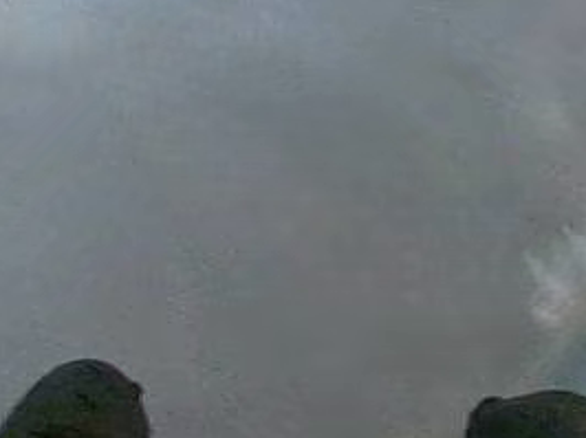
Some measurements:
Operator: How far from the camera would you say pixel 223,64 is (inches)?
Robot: 9.0 inches
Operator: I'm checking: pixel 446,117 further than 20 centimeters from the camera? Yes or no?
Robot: yes
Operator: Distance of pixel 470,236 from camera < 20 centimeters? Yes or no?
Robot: no
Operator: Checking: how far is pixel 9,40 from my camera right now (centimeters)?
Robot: 21.6 centimeters
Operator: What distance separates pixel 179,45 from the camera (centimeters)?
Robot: 22.6 centimeters
